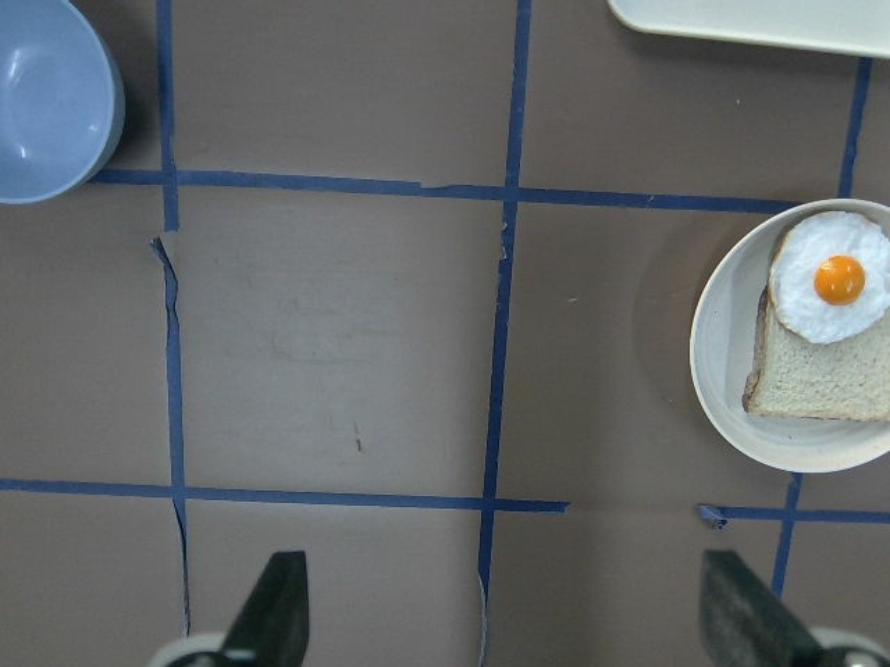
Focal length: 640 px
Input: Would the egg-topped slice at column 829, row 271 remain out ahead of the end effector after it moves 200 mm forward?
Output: Yep.
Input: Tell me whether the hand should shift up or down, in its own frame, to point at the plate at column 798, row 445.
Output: Down.
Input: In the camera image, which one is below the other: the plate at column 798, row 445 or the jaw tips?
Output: The jaw tips.
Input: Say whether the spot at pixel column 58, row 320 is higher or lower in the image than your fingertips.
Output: Higher.
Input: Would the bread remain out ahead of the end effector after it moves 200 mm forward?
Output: Yep.
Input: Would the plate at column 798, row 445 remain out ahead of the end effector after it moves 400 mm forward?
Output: Nope.
